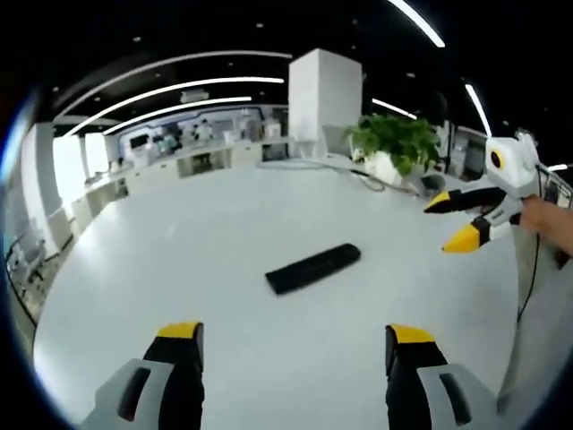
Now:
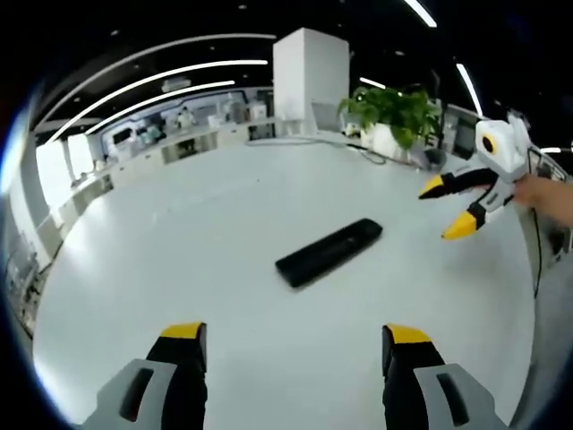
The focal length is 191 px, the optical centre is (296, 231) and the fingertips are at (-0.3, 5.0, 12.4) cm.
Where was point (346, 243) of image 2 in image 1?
[325, 264]
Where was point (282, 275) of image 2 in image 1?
[270, 286]
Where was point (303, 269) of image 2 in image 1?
[288, 281]
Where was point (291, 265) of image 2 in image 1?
[277, 278]
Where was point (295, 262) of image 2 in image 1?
[280, 275]
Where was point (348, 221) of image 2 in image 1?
[335, 245]
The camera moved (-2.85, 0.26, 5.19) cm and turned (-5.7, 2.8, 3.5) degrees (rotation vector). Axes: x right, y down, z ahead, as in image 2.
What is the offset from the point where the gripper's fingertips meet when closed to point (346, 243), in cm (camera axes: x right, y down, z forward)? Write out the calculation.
Same point in image 1: (325, 264)
Lens distortion: small
Corrected for the turn = (325, 264) rotated by (5.7, -2.8, -3.5) degrees = (317, 243)
Shift in x = 317 - 346 = -29 px
Pixels from centre = 317 - 296 = 21 px
Depth = (focal length × move right - pixels from centre × move ahead) / shift = (191 × (-2.85) - 21 × 5.19) / (-29) = (-544.35 - 108.99) / (-29) = -653.34 / (-29) = 22.5 cm
Right of the camera = (x - centre x) × depth / focal length = (346 - 296) × 22.5 / 191 = 5.9 cm
Down from the camera = (y - centre y) × depth / focal length = (243 - 231) × 22.5 / 191 = 1.4 cm
From the fingertips = (right, down, depth) - fingertips = (5.9, 1.4, 22.5) - (-0.3, 5.0, 12.4) = (6.2, -3.6, 10.1) cm
Is that point where the fingertips would close? no
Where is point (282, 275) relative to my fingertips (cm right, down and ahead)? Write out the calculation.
Same point in image 1: (270, 286)
Lens distortion: too large to triangulate
Depth by eye ≈ 19.2 cm
Right of the camera = (x - centre x) × depth / focal length = (282 - 296) × 19.2 / 191 = -1.4 cm
Down from the camera = (y - centre y) × depth / focal length = (275 - 231) × 19.2 / 191 = 4.4 cm
From the fingertips = (right, down, depth) - fingertips = (-1.4, 4.4, 19.2) - (-0.3, 5.0, 12.4) = (-1.1, -0.6, 6.8) cm
Is that point where the fingertips would close? no
